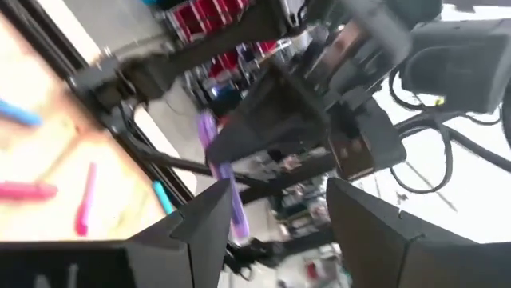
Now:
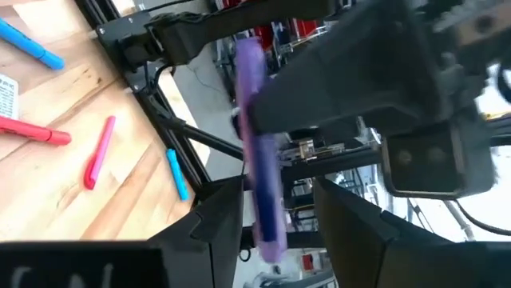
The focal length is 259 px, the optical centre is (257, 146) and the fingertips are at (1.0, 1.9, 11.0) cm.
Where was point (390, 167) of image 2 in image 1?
[339, 162]
